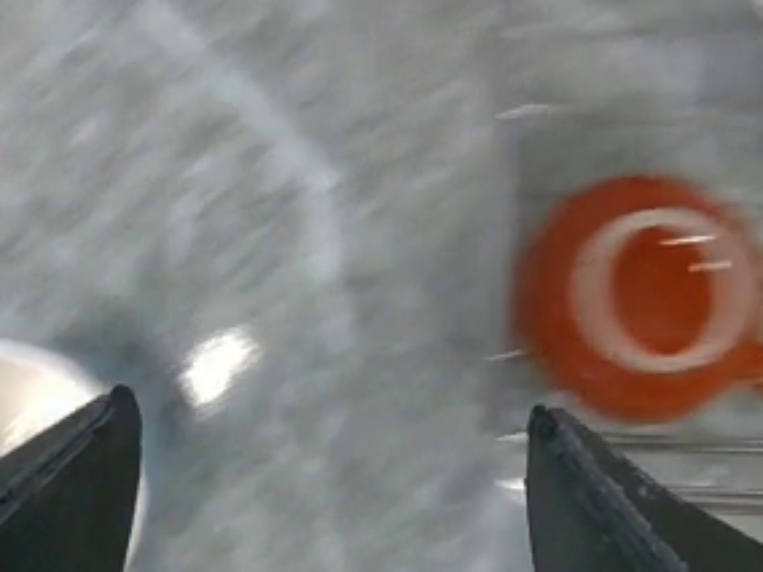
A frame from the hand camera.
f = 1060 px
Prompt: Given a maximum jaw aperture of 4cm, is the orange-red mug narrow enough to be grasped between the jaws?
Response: No

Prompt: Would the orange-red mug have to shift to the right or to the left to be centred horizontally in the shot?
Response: Left

